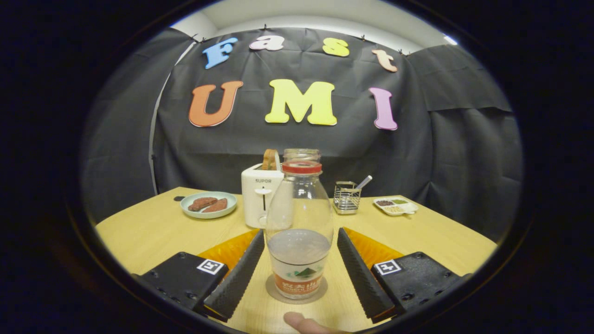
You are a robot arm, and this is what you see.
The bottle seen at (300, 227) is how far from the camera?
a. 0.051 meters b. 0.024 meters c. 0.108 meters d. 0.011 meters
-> c.
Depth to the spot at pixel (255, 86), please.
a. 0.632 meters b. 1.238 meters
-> a.
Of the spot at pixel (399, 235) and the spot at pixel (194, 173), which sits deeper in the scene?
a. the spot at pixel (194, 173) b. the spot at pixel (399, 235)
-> a.
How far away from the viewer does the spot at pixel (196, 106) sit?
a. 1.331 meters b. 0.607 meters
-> b.
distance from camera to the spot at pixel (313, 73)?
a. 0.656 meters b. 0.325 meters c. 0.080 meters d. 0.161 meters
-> a.
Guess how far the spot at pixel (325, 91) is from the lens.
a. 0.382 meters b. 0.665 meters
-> b.
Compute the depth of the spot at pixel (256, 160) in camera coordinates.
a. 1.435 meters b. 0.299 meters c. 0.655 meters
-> c.
